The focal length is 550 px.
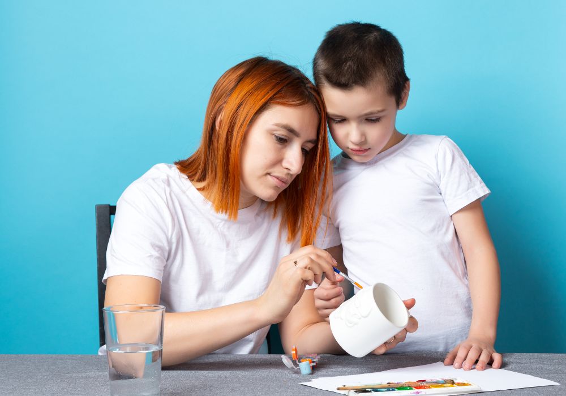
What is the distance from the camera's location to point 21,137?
70.2 inches

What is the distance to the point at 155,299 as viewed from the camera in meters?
1.12

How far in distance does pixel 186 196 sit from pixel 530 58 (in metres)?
1.15

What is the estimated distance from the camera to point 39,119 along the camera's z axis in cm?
178

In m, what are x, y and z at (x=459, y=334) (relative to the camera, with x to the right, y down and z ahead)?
(0.42, 0.33, 1.31)

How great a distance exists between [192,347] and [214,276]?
0.29 metres

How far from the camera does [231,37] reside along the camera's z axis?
5.82ft

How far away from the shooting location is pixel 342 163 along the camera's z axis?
147cm

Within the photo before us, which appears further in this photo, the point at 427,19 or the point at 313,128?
the point at 427,19

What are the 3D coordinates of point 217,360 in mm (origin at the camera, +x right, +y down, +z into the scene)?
(-124, 308, 1034)

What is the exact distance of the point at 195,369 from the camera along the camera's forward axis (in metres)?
0.99

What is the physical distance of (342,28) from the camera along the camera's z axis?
1346 millimetres

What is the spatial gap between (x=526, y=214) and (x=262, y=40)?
3.29 feet

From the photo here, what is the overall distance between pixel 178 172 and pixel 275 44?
2.14ft

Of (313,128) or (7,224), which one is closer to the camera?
(313,128)

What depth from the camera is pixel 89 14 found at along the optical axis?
5.85 ft

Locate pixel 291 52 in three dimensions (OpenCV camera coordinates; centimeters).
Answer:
(3, -47, 177)

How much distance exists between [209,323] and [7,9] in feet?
4.48

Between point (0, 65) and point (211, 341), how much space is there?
1.30 metres

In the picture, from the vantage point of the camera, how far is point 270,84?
1.23 m
